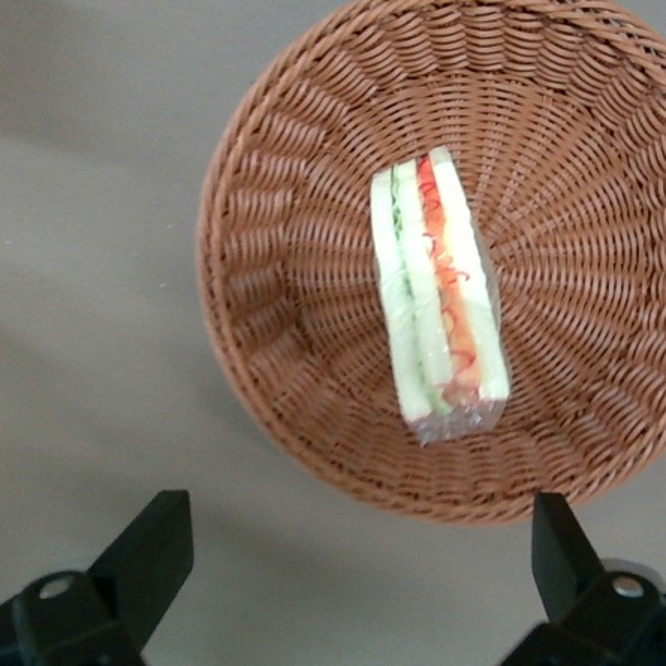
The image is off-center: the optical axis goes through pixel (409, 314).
Could you estimate the x, y, z coordinates of the sandwich relative to the camera? I'd like them in m, and the axes are x right, y down, z forward. -> (0.013, -0.007, 0.265)
